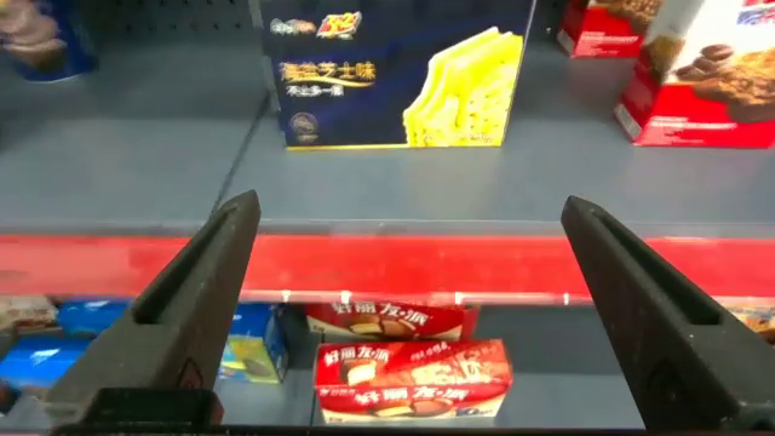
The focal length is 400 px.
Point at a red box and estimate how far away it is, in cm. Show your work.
Position in the image: (437, 379)
Opposite edges: (315, 384), (511, 378)
Apparent size = sqrt((511 - 315)^2 + (384 - 378)^2) = 196 px
Actual size ≈ 24.1 cm
Depth = focal length * actual size / apparent size = 400 * 24.1 / 196 = 49.2 cm
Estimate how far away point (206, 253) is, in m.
0.091
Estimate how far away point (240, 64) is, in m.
0.390
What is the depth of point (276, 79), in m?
0.257
